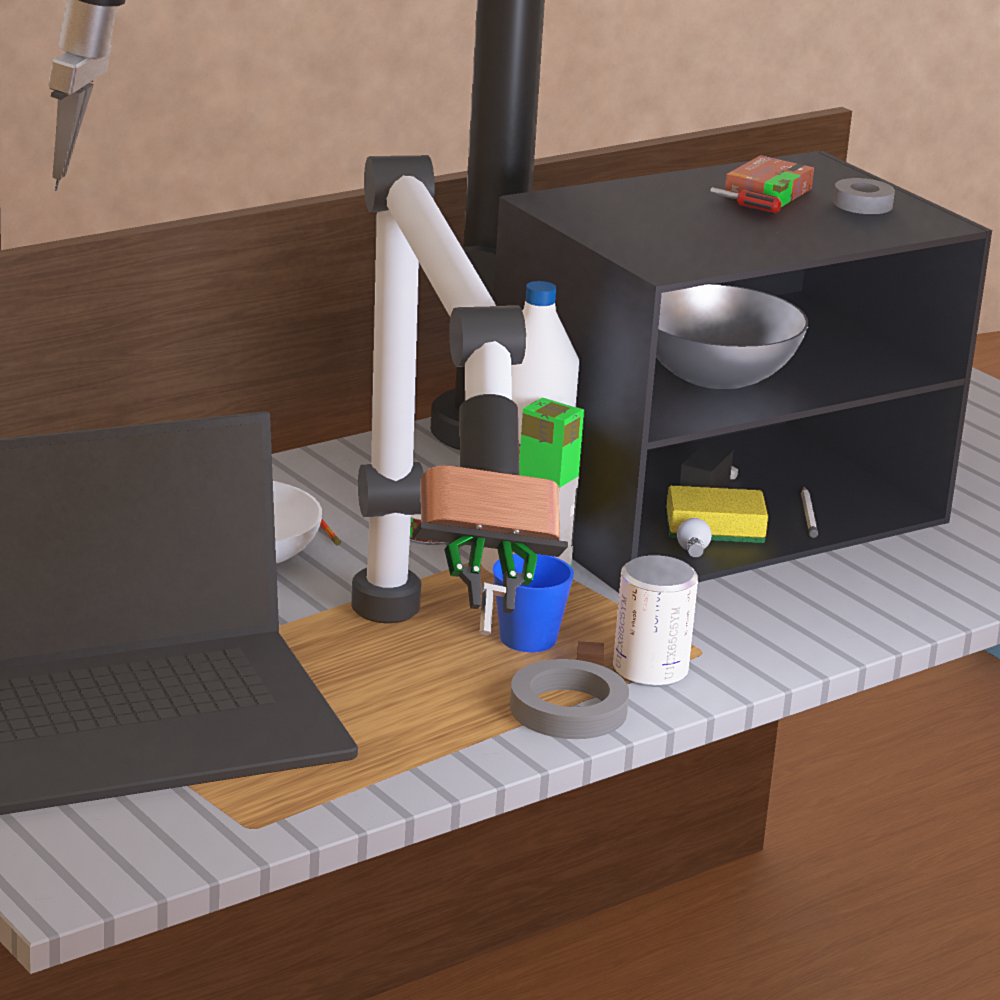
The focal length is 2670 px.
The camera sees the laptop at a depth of 2.57 m.
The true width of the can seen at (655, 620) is 0.07 m.
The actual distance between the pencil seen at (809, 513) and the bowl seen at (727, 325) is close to 0.23 m.
